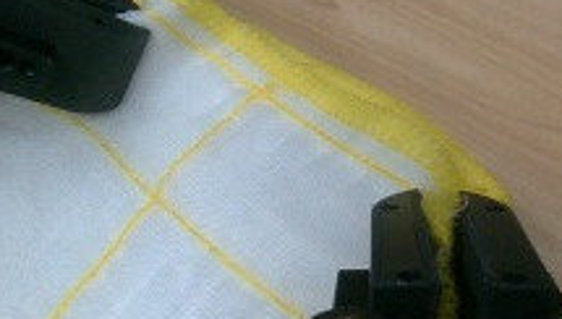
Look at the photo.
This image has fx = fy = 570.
What's the camera depth reading for the surface at (291, 11)? Give it in centimeters. No need to be exact.
Answer:
20
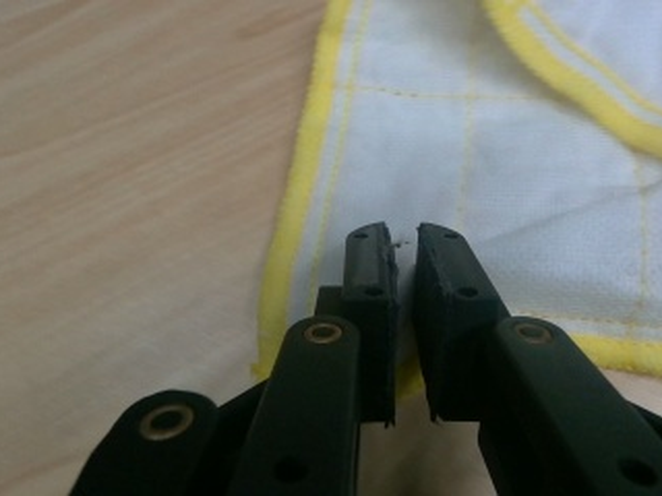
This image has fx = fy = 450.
What's the camera depth reading for the surface at (110, 191)? Give it in centimeters. No need to be exact.
Answer:
14
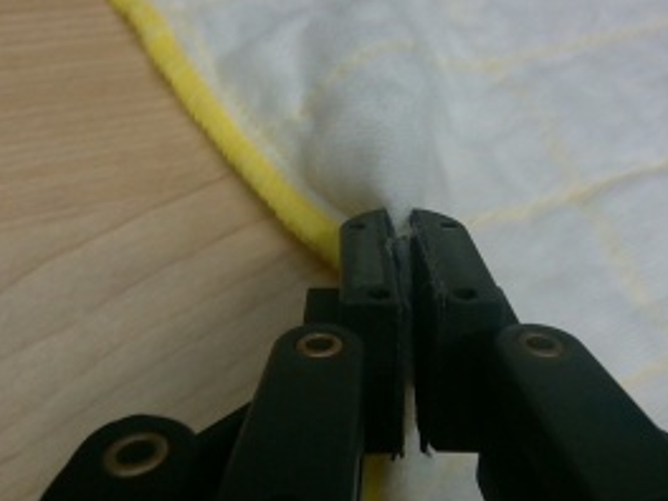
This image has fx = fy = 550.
What's the camera depth reading for the surface at (522, 408)? Give it in centimeters. No need to be exact.
Answer:
6
